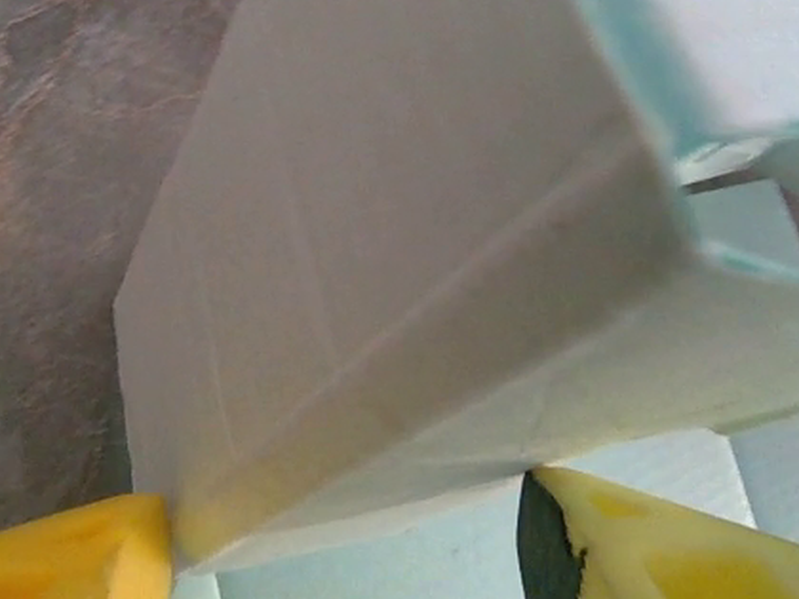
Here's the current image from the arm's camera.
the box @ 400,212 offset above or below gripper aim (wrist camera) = up by 5 cm
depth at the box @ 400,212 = 5 cm
